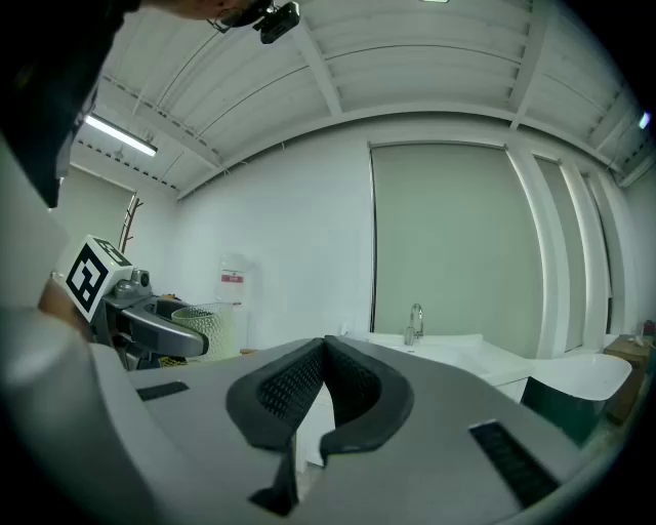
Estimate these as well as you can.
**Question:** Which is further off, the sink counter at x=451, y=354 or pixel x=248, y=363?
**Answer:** sink counter at x=451, y=354

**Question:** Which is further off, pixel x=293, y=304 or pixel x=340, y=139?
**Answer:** pixel x=340, y=139

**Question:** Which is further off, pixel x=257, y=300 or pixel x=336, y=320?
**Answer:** pixel x=257, y=300

